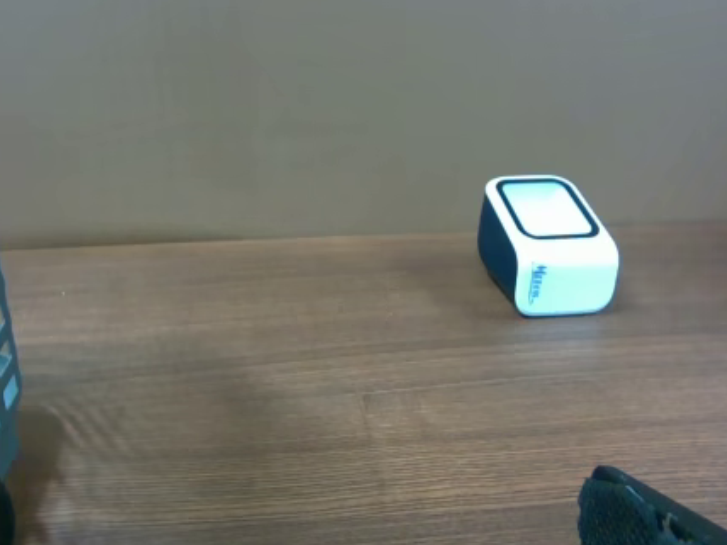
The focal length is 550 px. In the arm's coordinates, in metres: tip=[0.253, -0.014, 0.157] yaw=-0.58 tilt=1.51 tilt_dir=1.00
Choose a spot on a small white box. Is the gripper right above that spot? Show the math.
Small white box: at (547, 252)
Going straight down, the gripper lands: below the image
Offset right in the image ≈ 0.199 m
Offset up in the image ≈ 0.348 m
Image right, in the arm's axes = (cos(yaw), sin(yaw)) = (cos(-0.58), sin(-0.58)) = (0.836, -0.548)
Image up, in the arm's axes = (-sin(yaw), cos(yaw)) = (0.548, 0.836)
Move = offset right × image right + offset up × image up = 0.199 × (0.836, -0.548) + 0.348 × (0.548, 0.836) = (0.357, 0.182) m
Target = tip + move = (0.253, -0.014) + (0.357, 0.182) = (0.610, 0.168) m
Length of the move = √(0.357² + 0.182²) = 0.401 m
Lined up (within 0.02 m)? 0.401 ≥ 0.02, so no
